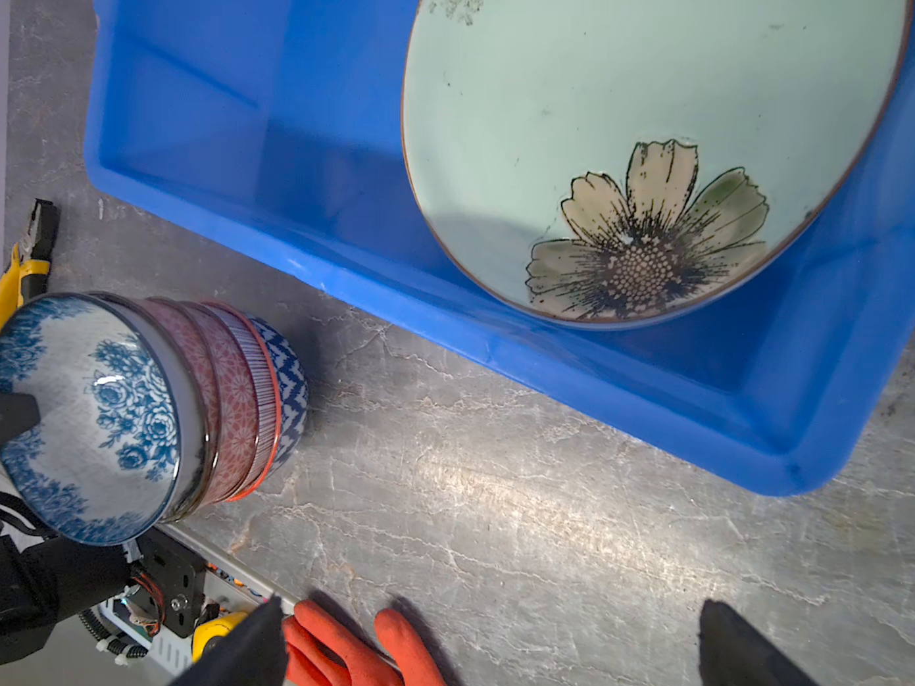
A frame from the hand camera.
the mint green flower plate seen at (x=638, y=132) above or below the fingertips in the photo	above
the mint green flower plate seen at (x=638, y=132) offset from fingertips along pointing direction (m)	0.155
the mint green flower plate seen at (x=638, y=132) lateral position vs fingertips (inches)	right by 2.6
